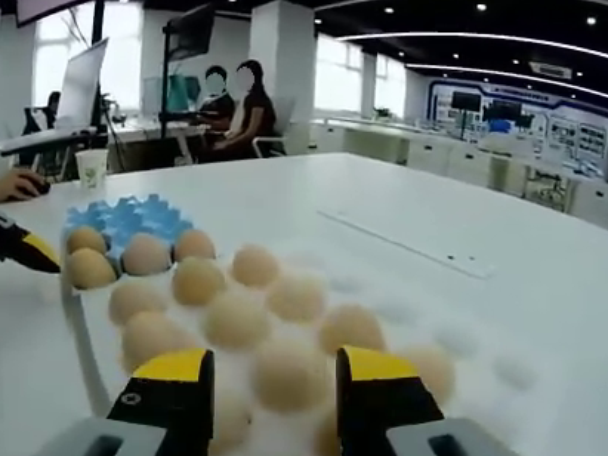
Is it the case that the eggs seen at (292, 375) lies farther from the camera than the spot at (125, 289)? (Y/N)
N
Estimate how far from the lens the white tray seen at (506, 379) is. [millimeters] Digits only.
153
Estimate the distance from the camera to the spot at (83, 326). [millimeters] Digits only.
197
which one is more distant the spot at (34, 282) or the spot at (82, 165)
spot at (82, 165)
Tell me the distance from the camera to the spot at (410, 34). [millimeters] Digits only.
4630
